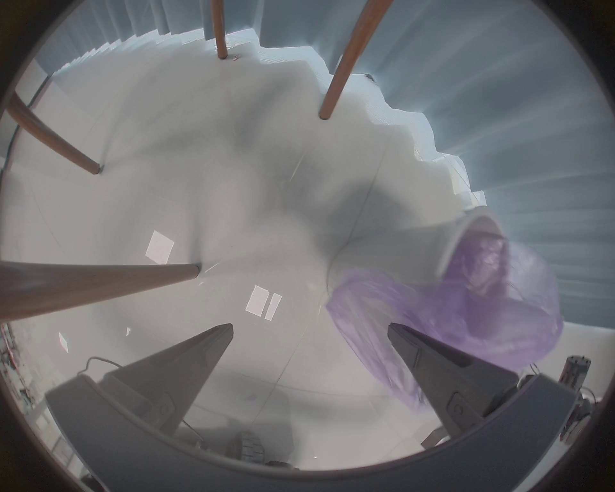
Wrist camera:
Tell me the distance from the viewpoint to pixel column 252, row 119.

Roughly 0.284 m

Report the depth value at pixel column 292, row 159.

Roughly 0.304 m

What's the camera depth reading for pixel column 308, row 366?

Roughly 0.311 m

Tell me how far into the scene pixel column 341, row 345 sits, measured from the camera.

Roughly 0.328 m

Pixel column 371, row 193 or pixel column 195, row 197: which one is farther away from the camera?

Pixel column 371, row 193

